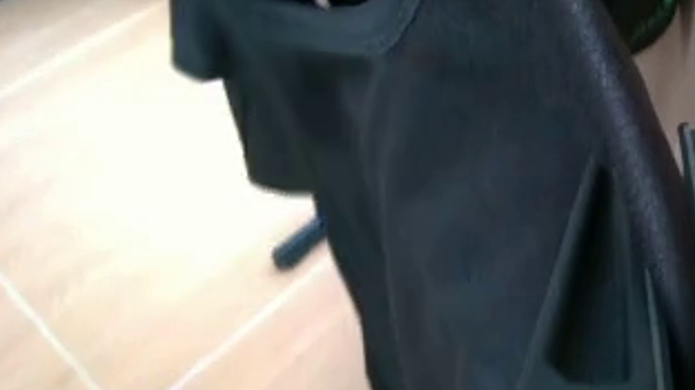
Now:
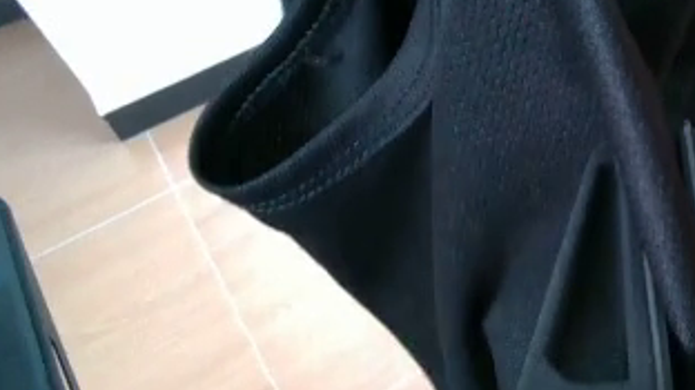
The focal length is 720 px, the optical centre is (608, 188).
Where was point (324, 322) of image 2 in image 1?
[127, 288]
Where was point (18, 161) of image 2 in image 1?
out of view
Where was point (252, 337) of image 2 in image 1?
[40, 318]
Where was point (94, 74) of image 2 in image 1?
out of view
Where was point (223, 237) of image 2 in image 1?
out of view
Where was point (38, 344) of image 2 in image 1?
out of view
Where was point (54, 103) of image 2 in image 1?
out of view
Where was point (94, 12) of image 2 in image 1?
out of view
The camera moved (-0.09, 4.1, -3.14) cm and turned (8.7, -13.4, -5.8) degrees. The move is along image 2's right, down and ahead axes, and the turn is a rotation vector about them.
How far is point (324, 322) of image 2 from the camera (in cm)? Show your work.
Same point in image 1: (127, 288)
Lens distortion: too large to triangulate
Estimated depth ~ 147.0 cm
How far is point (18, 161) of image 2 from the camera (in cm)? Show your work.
Same point in image 1: out of view, so can't triangulate
Estimated depth ~ 178.9 cm
